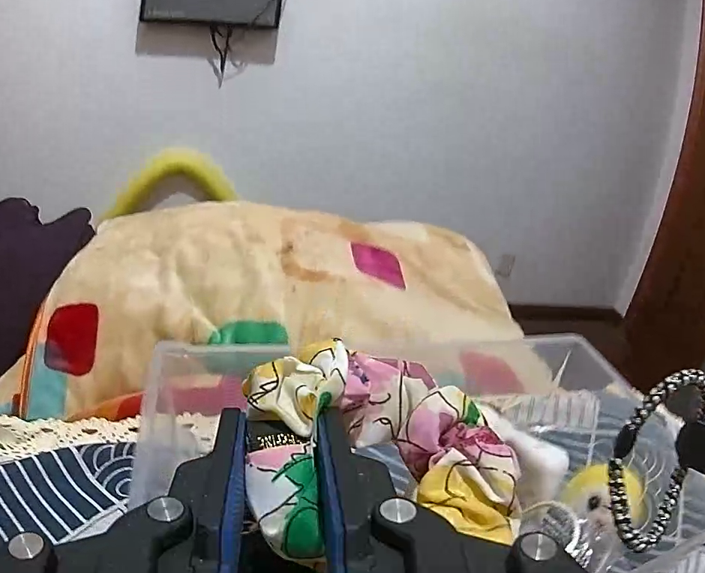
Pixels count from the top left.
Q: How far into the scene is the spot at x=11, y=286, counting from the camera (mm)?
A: 486 mm.
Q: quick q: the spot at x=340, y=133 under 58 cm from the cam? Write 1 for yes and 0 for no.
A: 0
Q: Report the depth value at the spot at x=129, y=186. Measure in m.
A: 1.30 m or so.
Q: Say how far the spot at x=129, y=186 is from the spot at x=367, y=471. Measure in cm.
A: ~144 cm
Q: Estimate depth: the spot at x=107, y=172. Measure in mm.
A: Estimated at 1260 mm.
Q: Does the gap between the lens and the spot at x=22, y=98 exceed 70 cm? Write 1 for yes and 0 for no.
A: 1
